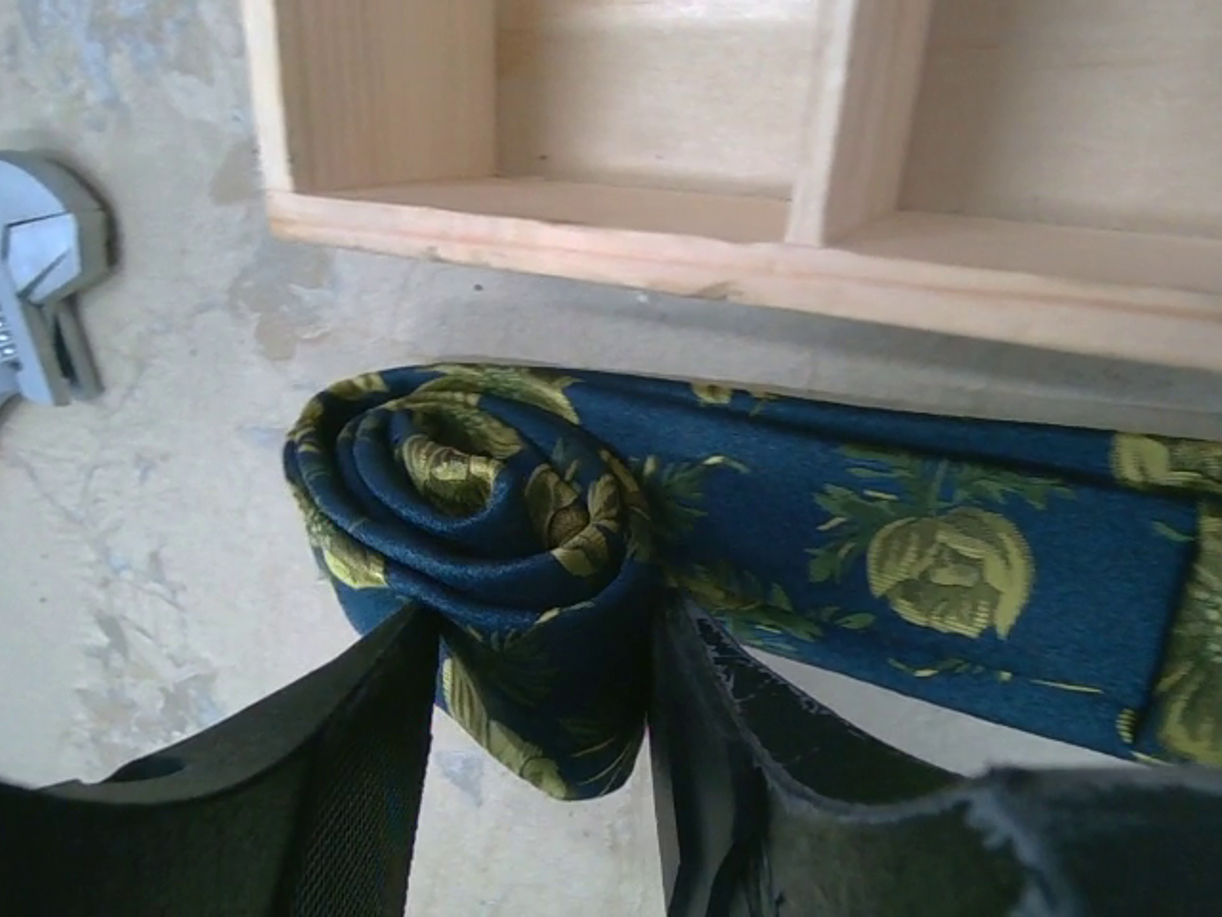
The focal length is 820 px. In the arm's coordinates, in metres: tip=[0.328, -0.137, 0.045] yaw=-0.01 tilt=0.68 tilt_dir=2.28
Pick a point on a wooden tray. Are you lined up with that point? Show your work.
Wooden tray: at (1043, 172)
Spot straight below the gripper: (555, 605)
Offset right in the picture ~ 0.066 m
Offset up in the picture ~ 0.074 m
Picture right, in the arm's axes = (cos(yaw), sin(yaw)) = (cos(-0.01), sin(-0.01)) = (1.000, -0.010)
Picture up, in the arm's axes = (-sin(yaw), cos(yaw)) = (0.010, 1.000)
Move = offset right * picture right + offset up * picture up = 0.066 * (1.000, -0.010) + 0.074 * (0.010, 1.000) = (0.067, 0.073) m
Goal = tip + move = (0.328, -0.137) + (0.067, 0.073) = (0.395, -0.064) m
Distance to move = sqrt(0.067**2 + 0.073**2) = 0.099 m
Lined up (within 0.02 m)? 0.099 >= 0.02, so no
